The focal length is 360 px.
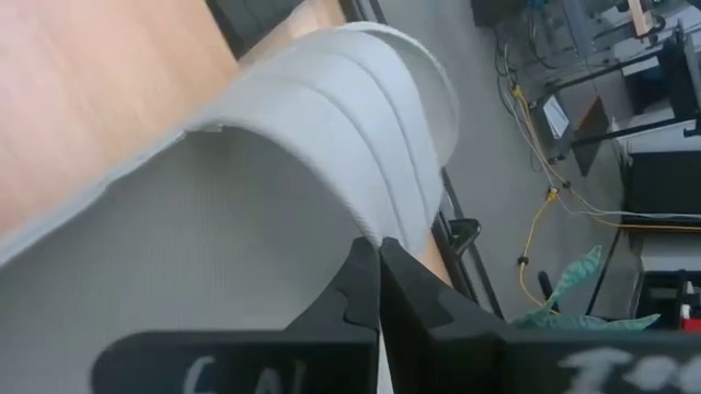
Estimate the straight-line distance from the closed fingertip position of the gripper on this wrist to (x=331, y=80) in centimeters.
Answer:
6.0

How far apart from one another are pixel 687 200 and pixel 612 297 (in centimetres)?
133.6

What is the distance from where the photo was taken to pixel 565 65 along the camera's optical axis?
113.37 inches

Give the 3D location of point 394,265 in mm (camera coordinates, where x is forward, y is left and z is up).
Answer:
(83, -11, -17)

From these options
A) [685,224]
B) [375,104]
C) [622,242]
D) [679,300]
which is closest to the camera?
[375,104]

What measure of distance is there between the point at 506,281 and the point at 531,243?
524mm

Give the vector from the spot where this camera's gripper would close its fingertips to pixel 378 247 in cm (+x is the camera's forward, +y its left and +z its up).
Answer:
(-1.3, 0.3, 0.4)

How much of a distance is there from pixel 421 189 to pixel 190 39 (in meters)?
0.141

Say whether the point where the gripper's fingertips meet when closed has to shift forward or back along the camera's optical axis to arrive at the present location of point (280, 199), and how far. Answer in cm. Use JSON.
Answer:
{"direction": "forward", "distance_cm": 3.4}

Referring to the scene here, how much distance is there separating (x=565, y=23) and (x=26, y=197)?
11.305 ft

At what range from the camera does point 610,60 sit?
2858 millimetres

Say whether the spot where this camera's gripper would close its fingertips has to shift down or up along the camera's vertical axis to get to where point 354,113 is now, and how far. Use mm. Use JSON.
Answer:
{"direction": "up", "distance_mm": 45}

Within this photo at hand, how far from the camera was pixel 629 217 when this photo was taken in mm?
4085

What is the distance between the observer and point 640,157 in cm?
464.8

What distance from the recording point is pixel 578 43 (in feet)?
8.744

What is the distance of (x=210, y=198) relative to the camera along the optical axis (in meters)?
0.142

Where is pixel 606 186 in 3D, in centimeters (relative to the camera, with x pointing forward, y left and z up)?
(412.6, -301.3, 9.0)

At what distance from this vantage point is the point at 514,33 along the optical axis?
3001 mm

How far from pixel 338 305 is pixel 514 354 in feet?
0.109

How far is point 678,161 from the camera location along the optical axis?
4.192 meters

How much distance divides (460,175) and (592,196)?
7.941 ft

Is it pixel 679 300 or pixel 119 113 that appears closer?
pixel 119 113

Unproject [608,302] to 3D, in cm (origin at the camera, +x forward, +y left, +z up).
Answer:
(357.0, -263.2, -110.1)

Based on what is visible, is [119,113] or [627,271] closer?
[119,113]

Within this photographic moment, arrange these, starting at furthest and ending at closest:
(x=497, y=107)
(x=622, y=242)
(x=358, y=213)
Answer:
(x=622, y=242), (x=497, y=107), (x=358, y=213)

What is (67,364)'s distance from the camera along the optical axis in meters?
0.128
